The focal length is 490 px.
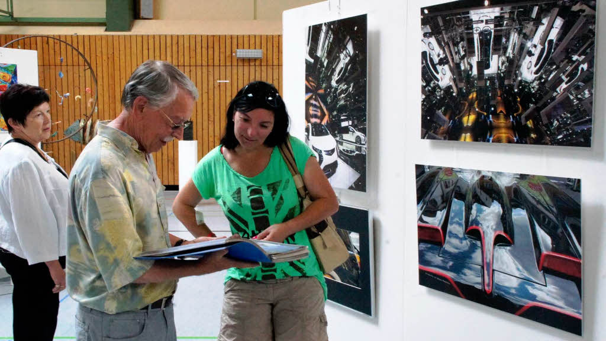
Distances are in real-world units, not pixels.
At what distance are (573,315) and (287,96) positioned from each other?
6.57 feet

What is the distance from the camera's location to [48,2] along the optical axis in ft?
38.0

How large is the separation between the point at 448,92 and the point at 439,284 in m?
0.91

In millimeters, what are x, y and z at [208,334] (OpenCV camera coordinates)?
(-718, 1237, 3738)

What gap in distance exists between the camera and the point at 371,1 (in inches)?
103

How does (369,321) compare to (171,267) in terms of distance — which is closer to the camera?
(171,267)

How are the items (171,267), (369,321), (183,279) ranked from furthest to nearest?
(183,279), (369,321), (171,267)

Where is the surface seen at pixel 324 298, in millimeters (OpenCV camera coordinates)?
(86, 520, 2014)

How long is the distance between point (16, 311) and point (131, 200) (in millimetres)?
1654

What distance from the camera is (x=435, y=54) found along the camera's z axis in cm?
229

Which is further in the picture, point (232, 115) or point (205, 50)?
point (205, 50)

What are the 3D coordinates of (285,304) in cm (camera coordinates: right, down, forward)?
(-7, 52, 193)

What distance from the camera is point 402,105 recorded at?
2.50m

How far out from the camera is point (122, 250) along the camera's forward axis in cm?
120

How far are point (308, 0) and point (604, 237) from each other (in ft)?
32.8

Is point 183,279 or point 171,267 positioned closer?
point 171,267

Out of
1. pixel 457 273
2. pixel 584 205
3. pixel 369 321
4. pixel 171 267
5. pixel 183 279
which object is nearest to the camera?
pixel 171 267

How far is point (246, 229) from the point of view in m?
1.98

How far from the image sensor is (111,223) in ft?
3.90

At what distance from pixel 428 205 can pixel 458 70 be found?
0.65 meters

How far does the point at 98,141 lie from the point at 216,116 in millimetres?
10283

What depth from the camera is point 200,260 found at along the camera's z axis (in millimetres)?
1327

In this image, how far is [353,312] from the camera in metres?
2.90
